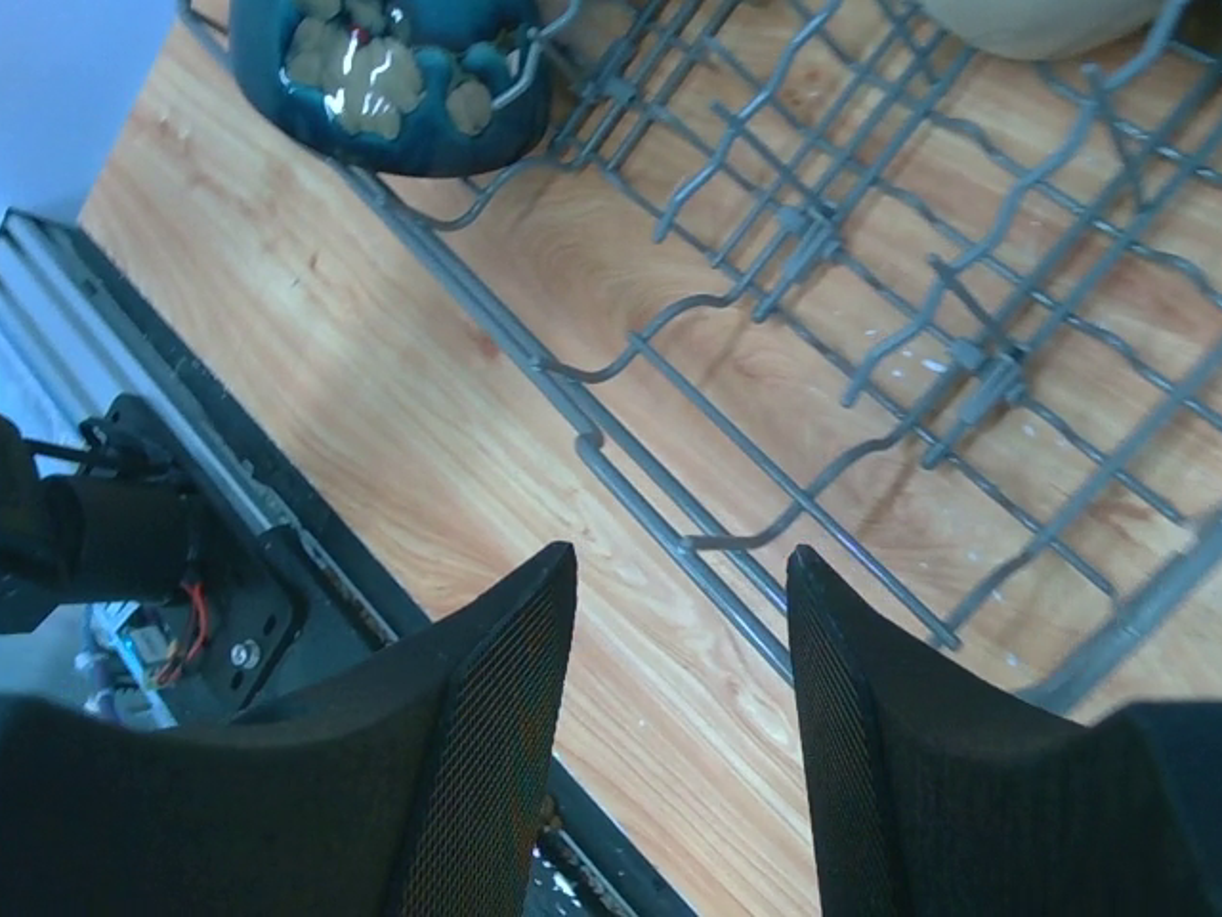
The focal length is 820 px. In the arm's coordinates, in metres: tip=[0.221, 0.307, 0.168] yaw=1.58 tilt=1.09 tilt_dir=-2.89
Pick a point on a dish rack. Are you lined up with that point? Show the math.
Dish rack: at (1020, 304)
Spot straight below the gripper: (883, 575)
Gap right in the image: about 0.050 m
Gap up in the image: about 0.088 m
Image right, in the arm's axes = (cos(yaw), sin(yaw)) = (cos(1.58), sin(1.58)) = (-0.009, 1.000)
Image up, in the arm's axes = (-sin(yaw), cos(yaw)) = (-1.000, -0.009)
Move = gap right * image right + gap up * image up = 0.050 * (-0.009, 1.000) + 0.088 * (-1.000, -0.009) = (-0.088, 0.049) m
Target = tip + move = (0.221, 0.307) + (-0.088, 0.049) = (0.133, 0.356) m
Distance to move = sqrt((-0.088)^2 + 0.049^2) = 0.101 m
Lined up (within 0.02 m)? 0.101 >= 0.02, so no
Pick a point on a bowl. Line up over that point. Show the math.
Bowl: at (453, 48)
Spot straight below the gripper: (883, 575)
Gap right in the image: about -0.122 m
Gap up in the image: about 0.181 m
Image right, in the arm's axes = (cos(yaw), sin(yaw)) = (cos(1.58), sin(1.58)) = (-0.009, 1.000)
Image up, in the arm's axes = (-sin(yaw), cos(yaw)) = (-1.000, -0.009)
Move = gap right * image right + gap up * image up = -0.122 * (-0.009, 1.000) + 0.181 * (-1.000, -0.009) = (-0.180, -0.124) m
Target = tip + move = (0.221, 0.307) + (-0.180, -0.124) = (0.041, 0.183) m
Distance to move = sqrt((-0.180)^2 + (-0.124)^2) = 0.219 m
Lined up before moving (within 0.02 m)? 0.219 >= 0.02, so no
